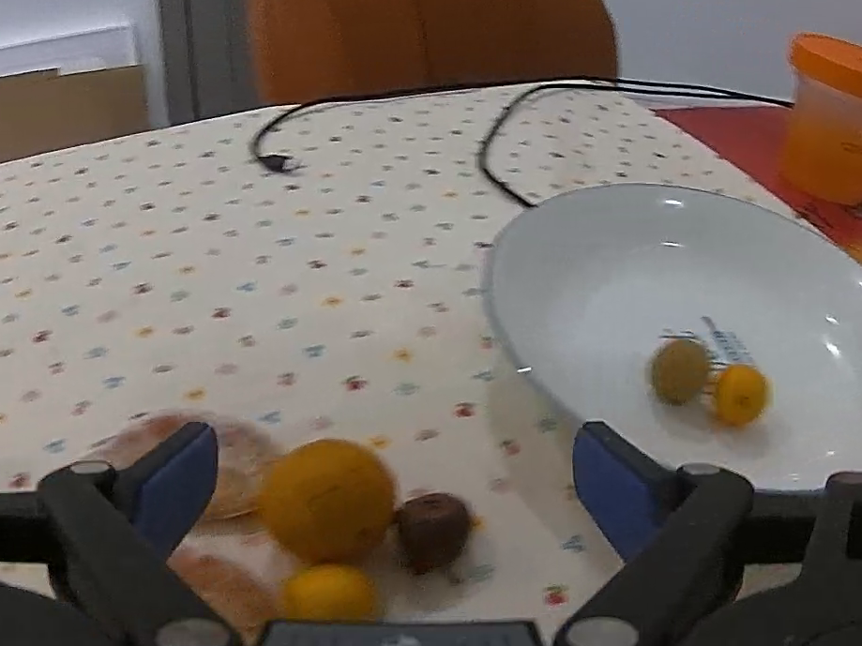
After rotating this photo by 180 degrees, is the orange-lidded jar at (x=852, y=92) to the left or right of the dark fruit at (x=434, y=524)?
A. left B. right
A
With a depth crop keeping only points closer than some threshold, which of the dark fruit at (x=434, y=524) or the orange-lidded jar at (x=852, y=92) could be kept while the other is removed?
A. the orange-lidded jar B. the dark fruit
B
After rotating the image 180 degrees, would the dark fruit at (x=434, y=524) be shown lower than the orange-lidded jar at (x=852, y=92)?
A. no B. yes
A
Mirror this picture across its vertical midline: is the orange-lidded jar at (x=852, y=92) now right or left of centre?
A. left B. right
A
